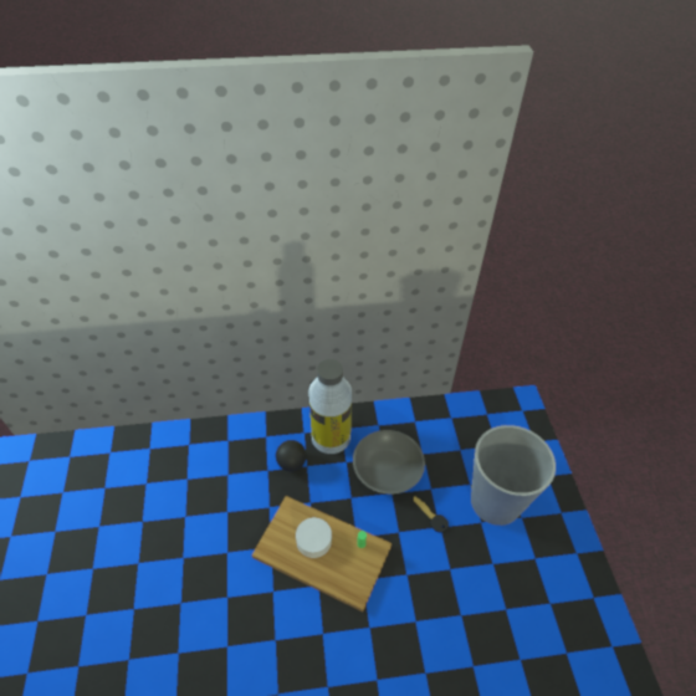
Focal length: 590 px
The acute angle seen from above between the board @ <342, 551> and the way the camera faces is 66°.
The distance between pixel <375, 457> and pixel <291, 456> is 11.3 centimeters.
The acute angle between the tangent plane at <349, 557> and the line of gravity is 90°.
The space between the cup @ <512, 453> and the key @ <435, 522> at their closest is 3.7 centimeters.
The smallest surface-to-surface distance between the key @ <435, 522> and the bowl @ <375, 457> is 1.5 centimeters.
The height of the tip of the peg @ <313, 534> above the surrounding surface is 1.7 centimeters.
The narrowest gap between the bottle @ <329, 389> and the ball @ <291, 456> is 1.9 centimeters.
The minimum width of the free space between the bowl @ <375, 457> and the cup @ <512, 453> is 6.1 centimeters.
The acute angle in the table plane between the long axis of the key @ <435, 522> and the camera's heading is 40°.
